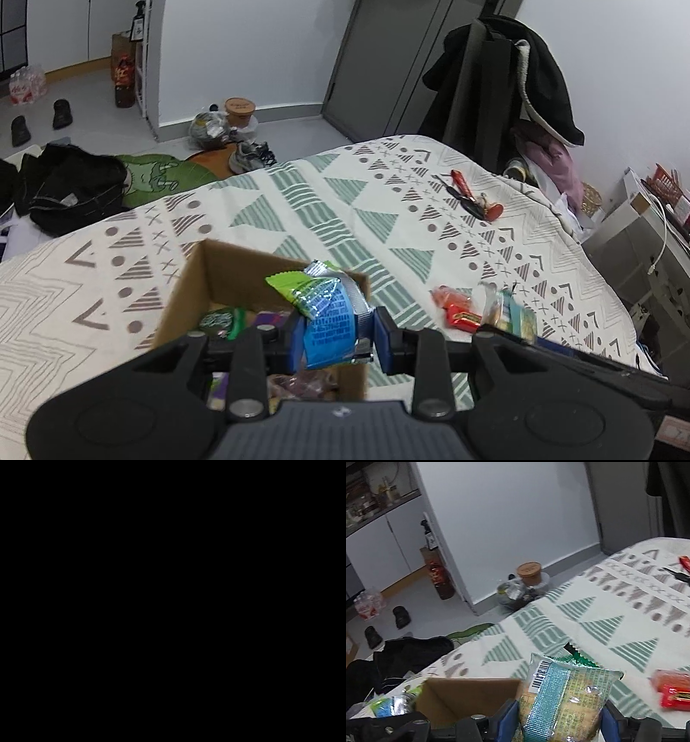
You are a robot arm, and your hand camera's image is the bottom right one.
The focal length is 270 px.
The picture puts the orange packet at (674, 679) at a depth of 28 centimetres.
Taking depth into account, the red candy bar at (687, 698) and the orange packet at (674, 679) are 3 centimetres apart.
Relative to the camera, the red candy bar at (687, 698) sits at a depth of 25 centimetres.
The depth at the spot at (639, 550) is 61 centimetres.
